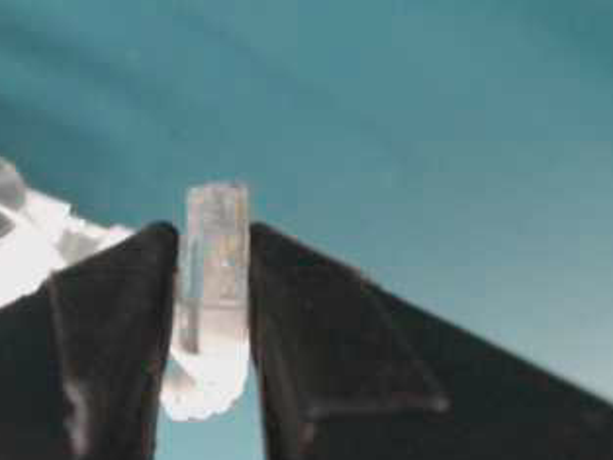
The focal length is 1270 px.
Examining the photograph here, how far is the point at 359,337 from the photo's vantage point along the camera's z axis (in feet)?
0.343

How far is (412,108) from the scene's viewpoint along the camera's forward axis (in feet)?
0.880

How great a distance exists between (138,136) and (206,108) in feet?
0.050

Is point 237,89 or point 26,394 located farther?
point 237,89

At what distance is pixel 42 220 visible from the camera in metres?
0.211

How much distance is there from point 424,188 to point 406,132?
0.49 inches

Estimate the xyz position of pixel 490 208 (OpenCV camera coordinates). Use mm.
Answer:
(39, -5, 271)

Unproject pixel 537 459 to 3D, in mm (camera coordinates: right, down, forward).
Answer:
(15, 15, 85)

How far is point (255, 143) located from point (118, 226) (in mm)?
33

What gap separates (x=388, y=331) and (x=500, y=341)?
0.165 m

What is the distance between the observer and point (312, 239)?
25.7 cm

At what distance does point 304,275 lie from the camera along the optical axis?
0.412 ft

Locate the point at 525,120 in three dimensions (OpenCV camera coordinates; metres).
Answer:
(0.047, -0.024, 0.277)

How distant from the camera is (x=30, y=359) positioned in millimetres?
96

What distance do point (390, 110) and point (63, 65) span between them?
0.225ft

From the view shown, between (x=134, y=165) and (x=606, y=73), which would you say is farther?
(x=606, y=73)

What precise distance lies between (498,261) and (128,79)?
0.282 feet

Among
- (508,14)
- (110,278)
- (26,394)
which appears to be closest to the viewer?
(26,394)

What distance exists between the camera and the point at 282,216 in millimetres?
256

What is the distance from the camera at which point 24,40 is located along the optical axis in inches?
9.60

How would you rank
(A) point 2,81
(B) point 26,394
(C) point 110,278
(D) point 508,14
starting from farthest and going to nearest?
(D) point 508,14 > (A) point 2,81 > (C) point 110,278 > (B) point 26,394

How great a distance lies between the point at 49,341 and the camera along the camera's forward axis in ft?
0.328

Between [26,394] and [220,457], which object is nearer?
[26,394]
